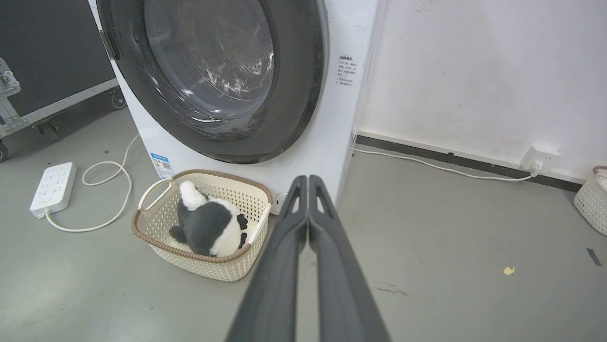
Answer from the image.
Q: Of the two, pixel (376, 277) and pixel (320, 153), which one is farther back?
A: Pixel (376, 277).
Q: does the camera sit more than 500 millimeters from pixel (83, 80)
A: Yes.
Q: Given pixel (385, 158) and pixel (379, 195), return the one farther from the camera.
A: Pixel (385, 158).
Q: how far apart pixel (385, 158) and pixel (543, 246)
A: 572 millimeters.
Q: What's the distance to pixel (394, 68) from the camera position?
A: 834 millimeters.
Q: Find the distance between pixel (320, 153) and pixel (379, 195).
A: 422 millimeters.
Q: Is the gap between the camera and pixel (543, 246) smaller than 400 millimeters?
A: No.
Q: What is the Euclidean distance between pixel (376, 277) and pixel (83, 80)?
A: 1420 millimeters.
